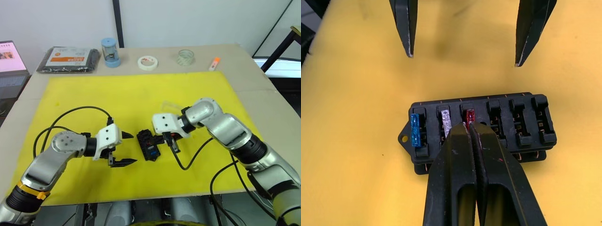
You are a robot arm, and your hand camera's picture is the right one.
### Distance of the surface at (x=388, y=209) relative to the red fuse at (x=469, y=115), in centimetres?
8.3 centimetres

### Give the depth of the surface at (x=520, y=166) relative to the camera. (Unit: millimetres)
66 millimetres

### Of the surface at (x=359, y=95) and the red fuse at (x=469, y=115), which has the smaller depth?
the red fuse at (x=469, y=115)

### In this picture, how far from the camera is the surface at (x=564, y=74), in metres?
0.155 metres

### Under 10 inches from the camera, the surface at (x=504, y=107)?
yes

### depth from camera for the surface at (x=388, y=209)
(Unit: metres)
0.122 metres

